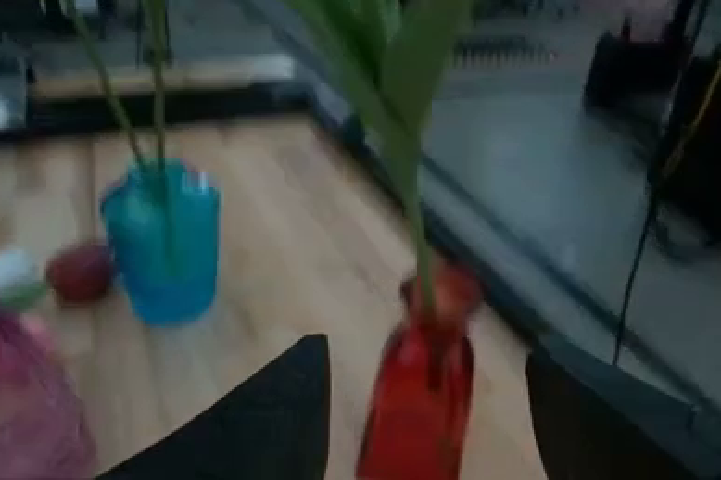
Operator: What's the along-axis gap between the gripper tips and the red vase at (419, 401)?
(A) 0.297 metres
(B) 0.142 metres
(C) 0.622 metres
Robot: B
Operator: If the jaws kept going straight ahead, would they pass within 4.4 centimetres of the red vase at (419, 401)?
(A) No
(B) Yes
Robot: A
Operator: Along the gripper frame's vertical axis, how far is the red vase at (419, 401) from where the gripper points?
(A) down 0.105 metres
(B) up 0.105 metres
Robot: A
